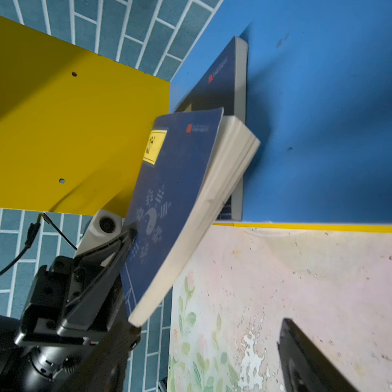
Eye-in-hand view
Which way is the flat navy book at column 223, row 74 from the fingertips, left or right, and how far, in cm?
2.0 cm to the right, more or less.
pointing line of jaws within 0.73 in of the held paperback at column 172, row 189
no
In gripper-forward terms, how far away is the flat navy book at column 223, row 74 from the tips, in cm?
Looks like 14.3 cm.
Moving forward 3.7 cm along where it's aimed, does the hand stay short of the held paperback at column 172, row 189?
yes
